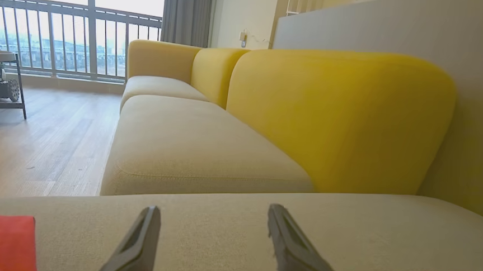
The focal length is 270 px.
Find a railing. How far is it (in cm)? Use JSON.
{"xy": [44, 26], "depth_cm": 280.0}
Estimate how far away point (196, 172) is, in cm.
68.2
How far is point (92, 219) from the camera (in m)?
0.38
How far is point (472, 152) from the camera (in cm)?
64.9
